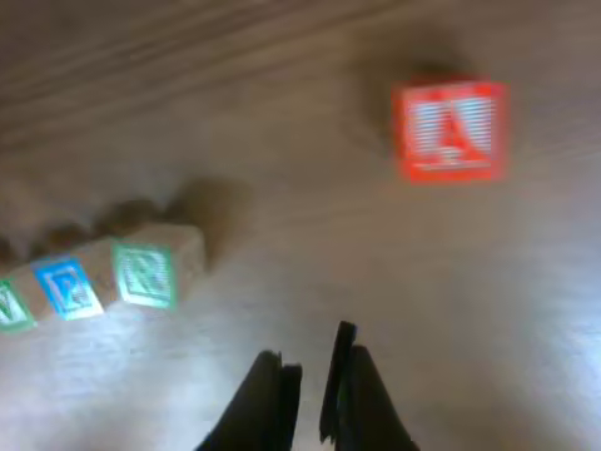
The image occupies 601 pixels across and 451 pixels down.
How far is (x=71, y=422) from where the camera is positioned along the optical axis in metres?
0.287

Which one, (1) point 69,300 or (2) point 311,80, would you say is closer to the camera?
(2) point 311,80

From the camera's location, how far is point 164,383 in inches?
9.80

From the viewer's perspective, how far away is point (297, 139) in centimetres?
17.5

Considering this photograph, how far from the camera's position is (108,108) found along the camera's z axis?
190 millimetres

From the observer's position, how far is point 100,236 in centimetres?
21.9

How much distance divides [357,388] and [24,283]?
0.674 feet

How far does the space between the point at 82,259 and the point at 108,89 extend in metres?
0.082

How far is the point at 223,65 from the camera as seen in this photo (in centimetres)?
17.0

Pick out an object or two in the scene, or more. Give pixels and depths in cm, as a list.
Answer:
- cube (450, 129): 13.0 cm

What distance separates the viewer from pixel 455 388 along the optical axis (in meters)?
0.201

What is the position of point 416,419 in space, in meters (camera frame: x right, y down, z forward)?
(0.060, 0.101, 0.214)

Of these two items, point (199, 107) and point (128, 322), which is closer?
point (199, 107)

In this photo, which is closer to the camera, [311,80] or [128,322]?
[311,80]

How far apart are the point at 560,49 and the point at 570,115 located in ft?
0.077

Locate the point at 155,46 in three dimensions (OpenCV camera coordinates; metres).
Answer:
(-0.063, -0.078, 0.174)

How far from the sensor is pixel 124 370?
0.830ft

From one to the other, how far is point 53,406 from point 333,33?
0.308 m
